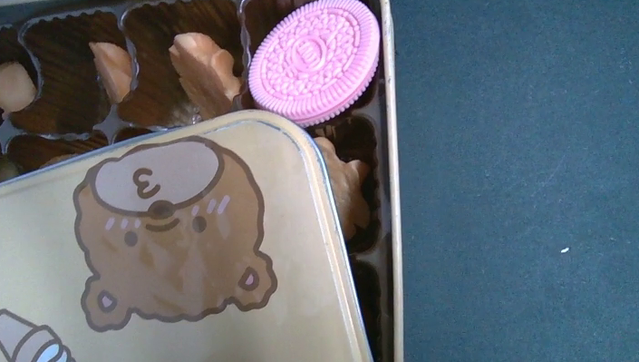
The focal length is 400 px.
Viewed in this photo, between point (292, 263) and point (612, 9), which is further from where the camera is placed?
point (612, 9)

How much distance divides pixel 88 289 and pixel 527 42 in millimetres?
181

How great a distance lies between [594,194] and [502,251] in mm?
41

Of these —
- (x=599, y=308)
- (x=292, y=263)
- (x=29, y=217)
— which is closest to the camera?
(x=292, y=263)

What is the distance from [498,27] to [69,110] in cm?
17.7

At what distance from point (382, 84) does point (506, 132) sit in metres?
0.069

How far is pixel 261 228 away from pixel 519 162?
111 mm

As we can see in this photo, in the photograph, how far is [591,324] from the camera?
0.147 metres

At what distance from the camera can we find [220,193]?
0.105 m

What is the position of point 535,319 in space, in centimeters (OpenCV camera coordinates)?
(8.3, 5.3, 15.0)

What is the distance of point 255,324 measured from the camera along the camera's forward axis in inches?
3.96

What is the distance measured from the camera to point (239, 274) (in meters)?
0.102

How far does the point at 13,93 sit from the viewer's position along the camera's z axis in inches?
6.14

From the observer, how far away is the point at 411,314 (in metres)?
0.157

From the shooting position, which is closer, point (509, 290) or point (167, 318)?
point (167, 318)

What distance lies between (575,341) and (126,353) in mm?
157

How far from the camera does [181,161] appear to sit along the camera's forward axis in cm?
10.9

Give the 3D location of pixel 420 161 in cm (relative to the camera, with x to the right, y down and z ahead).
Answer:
(4.1, -0.8, 16.3)

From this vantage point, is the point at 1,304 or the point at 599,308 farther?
the point at 599,308

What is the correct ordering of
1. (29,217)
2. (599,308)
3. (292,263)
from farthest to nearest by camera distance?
(599,308), (29,217), (292,263)

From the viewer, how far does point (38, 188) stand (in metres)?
0.120

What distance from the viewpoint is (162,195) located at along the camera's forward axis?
109mm

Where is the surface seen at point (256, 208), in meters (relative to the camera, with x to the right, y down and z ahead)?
(-0.016, 0.007, 0.102)
